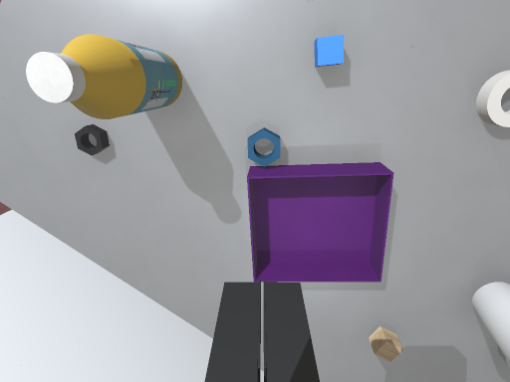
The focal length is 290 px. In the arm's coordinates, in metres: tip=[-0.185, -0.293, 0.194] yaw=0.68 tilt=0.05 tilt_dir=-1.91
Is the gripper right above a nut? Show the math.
Nut: pixel (259, 156)
Going straight down, the gripper lands at: (272, 141)
Offset right in the image ≈ -0.015 m
Offset up in the image ≈ -0.015 m
Image right, in the arm's axes = (cos(yaw), sin(yaw)) = (cos(0.68), sin(0.68)) = (0.778, 0.629)
Image up, in the arm's axes = (-sin(yaw), cos(yaw)) = (-0.629, 0.778)
Move = offset right * image right + offset up * image up = -0.015 * (0.778, 0.629) + (-0.015) * (-0.629, 0.778) = (-0.002, -0.021) m
Target = tip + move = (-0.185, -0.293) + (-0.002, -0.021) = (-0.187, -0.314) m
Length of the move = sqrt((-0.002)^2 + (-0.021)^2) = 0.021 m
Lined up (within 0.02 m)? 0.021 >= 0.02, so no
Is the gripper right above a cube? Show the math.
Cube: pixel (385, 343)
Going straight down, the gripper lands at: (272, 141)
Offset right in the image ≈ 0.168 m
Offset up in the image ≈ -0.287 m
Image right, in the arm's axes = (cos(yaw), sin(yaw)) = (cos(0.68), sin(0.68)) = (0.778, 0.629)
Image up, in the arm's axes = (-sin(yaw), cos(yaw)) = (-0.629, 0.778)
Move = offset right * image right + offset up * image up = 0.168 * (0.778, 0.629) + (-0.287) * (-0.629, 0.778) = (0.311, -0.118) m
Target = tip + move = (-0.185, -0.293) + (0.311, -0.118) = (0.126, -0.411) m
Length of the move = sqrt(0.311^2 + (-0.118)^2) = 0.333 m
Lined up (within 0.02 m)? 0.333 >= 0.02, so no
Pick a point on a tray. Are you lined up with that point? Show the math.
Tray: pixel (319, 222)
Going straight down, the gripper lands at: (272, 141)
Offset right in the image ≈ 0.065 m
Offset up in the image ≈ -0.108 m
Image right, in the arm's axes = (cos(yaw), sin(yaw)) = (cos(0.68), sin(0.68)) = (0.778, 0.629)
Image up, in the arm's axes = (-sin(yaw), cos(yaw)) = (-0.629, 0.778)
Move = offset right * image right + offset up * image up = 0.065 * (0.778, 0.629) + (-0.108) * (-0.629, 0.778) = (0.119, -0.043) m
Target = tip + move = (-0.185, -0.293) + (0.119, -0.043) = (-0.066, -0.336) m
Length of the move = sqrt(0.119^2 + (-0.043)^2) = 0.127 m
Lined up (within 0.02 m)? 0.127 >= 0.02, so no
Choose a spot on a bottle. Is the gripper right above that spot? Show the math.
Bottle: pixel (106, 77)
Going straight down, the gripper lands at: (272, 141)
Offset right in the image ≈ -0.117 m
Offset up in the image ≈ 0.074 m
Image right, in the arm's axes = (cos(yaw), sin(yaw)) = (cos(0.68), sin(0.68)) = (0.778, 0.629)
Image up, in the arm's axes = (-sin(yaw), cos(yaw)) = (-0.629, 0.778)
Move = offset right * image right + offset up * image up = -0.117 * (0.778, 0.629) + 0.074 * (-0.629, 0.778) = (-0.138, -0.016) m
Target = tip + move = (-0.185, -0.293) + (-0.138, -0.016) = (-0.323, -0.309) m
Length of the move = sqrt((-0.138)^2 + (-0.016)^2) = 0.139 m
Lined up (within 0.02 m)? 0.139 >= 0.02, so no
